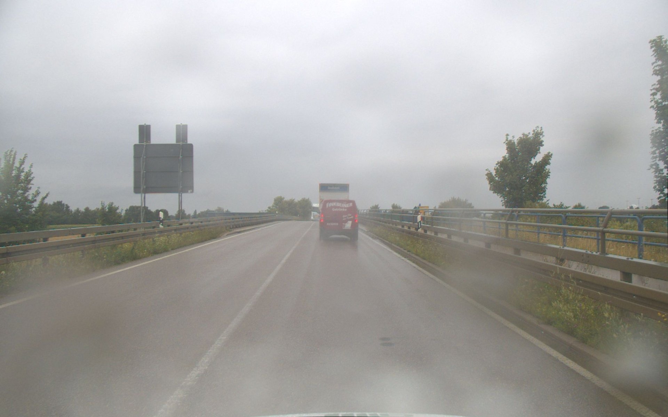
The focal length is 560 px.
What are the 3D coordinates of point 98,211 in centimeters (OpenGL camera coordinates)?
(-1499, -39, -3494)

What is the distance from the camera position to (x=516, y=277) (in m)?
10.8

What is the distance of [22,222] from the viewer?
25793 millimetres

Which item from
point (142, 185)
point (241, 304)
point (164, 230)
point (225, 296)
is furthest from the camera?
point (142, 185)

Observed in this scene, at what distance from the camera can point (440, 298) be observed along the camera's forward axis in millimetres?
9588

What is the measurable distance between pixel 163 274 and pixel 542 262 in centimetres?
817

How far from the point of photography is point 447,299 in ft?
31.5

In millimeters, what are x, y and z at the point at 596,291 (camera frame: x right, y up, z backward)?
(3270, -1051, -7139)

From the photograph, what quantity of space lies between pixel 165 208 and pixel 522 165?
22.3 meters

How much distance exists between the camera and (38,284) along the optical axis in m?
10.6

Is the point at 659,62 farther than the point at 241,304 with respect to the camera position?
Yes

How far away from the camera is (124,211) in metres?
34.6

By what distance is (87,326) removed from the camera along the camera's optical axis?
23.1 ft

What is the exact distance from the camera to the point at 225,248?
67.5ft

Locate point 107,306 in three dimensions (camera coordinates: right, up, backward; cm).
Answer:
(-352, -147, -853)

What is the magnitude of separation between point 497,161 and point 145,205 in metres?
21.1

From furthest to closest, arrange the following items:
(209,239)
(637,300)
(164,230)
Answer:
(209,239)
(164,230)
(637,300)

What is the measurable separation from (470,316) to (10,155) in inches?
1022

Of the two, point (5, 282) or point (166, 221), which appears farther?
point (166, 221)

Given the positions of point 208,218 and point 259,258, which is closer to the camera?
point 259,258

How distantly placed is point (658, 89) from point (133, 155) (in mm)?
23046

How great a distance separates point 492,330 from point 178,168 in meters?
23.9

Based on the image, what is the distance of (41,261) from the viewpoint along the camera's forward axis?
40.4ft
